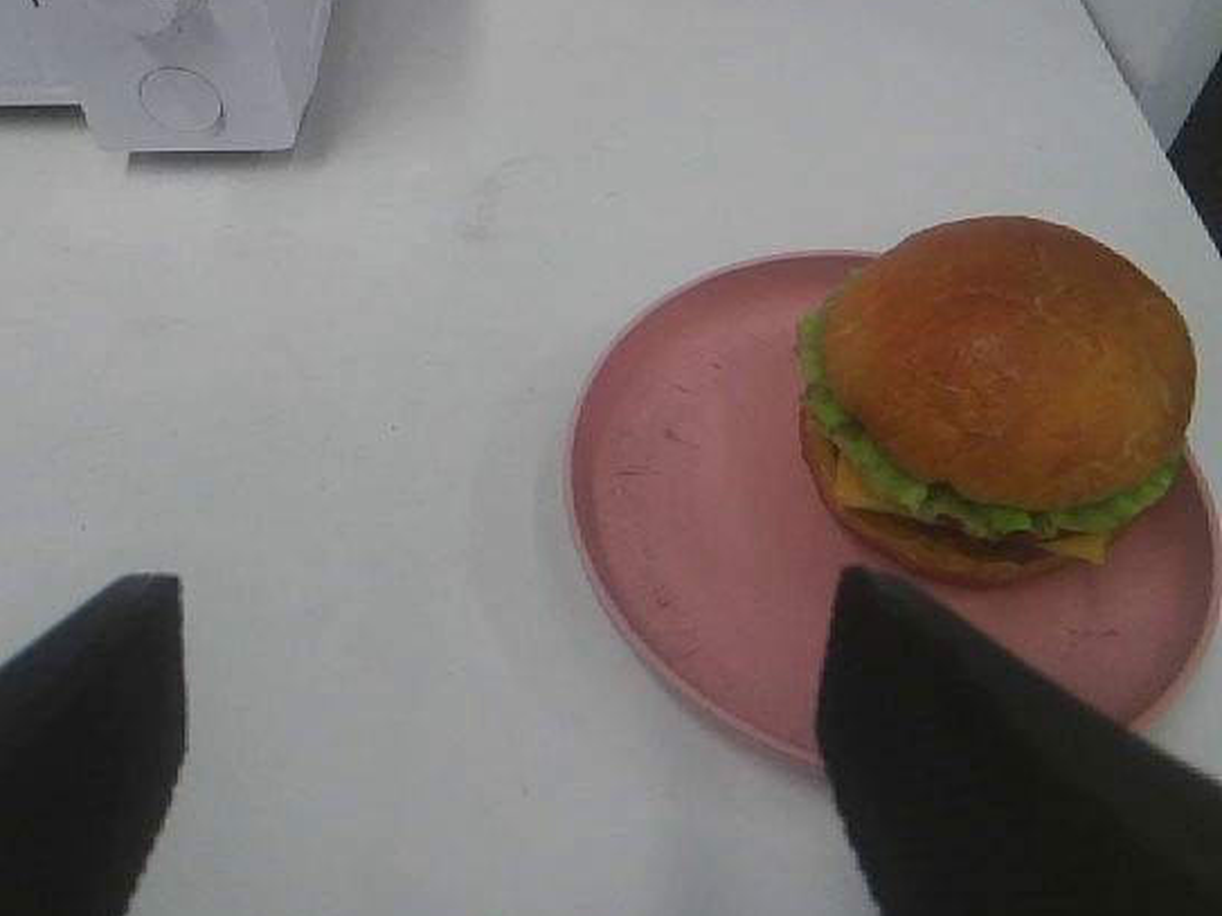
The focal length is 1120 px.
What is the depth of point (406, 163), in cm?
53.3
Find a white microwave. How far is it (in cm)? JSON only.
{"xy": [221, 1], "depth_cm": 45.7}
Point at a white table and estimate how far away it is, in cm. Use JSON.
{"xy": [347, 451], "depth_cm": 42.8}
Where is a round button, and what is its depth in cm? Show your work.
Position in the image: (181, 102)
Edges: (140, 99), (221, 99)
Size in the image = 221 − 140 = 81 px
True size ≈ 3.6 cm
Depth = focal length × true size / size in the image = 1120 × 3.6 / 81 = 49.8 cm
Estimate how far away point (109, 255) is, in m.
0.502
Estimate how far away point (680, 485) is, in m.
0.404
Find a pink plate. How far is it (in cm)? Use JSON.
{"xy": [683, 518], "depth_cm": 39.6}
